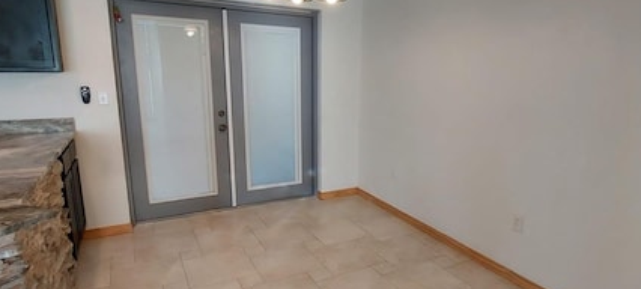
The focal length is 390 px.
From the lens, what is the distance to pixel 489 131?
2682 millimetres

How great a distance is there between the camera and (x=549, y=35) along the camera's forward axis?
221cm

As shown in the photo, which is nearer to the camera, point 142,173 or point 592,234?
point 592,234

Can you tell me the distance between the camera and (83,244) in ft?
11.3

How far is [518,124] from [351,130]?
7.17 ft

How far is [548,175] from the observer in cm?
228

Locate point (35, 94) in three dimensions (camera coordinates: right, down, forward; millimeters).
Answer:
(-2039, -364, 3200)

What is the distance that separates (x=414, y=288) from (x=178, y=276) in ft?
5.33

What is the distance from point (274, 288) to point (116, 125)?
1918mm

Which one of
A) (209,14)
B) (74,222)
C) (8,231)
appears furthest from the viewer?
(209,14)

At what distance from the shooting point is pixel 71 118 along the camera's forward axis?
332 cm

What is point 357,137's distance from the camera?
4.46m

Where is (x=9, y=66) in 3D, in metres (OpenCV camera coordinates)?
(-2.01, -0.51, 2.93)

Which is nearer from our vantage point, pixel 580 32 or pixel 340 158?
pixel 580 32

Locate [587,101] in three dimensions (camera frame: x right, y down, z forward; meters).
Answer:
(1.50, -0.24, 2.02)

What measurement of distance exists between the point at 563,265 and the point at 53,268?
2.82 metres

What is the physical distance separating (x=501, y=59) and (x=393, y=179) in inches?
67.5

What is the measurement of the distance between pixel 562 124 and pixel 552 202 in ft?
1.61

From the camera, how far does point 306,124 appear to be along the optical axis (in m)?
4.31

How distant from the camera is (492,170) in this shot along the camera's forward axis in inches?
106

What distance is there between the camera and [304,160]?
14.4ft

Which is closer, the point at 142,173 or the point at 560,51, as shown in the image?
the point at 560,51

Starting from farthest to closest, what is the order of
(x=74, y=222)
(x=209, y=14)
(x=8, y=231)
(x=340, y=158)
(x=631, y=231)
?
1. (x=340, y=158)
2. (x=209, y=14)
3. (x=74, y=222)
4. (x=631, y=231)
5. (x=8, y=231)
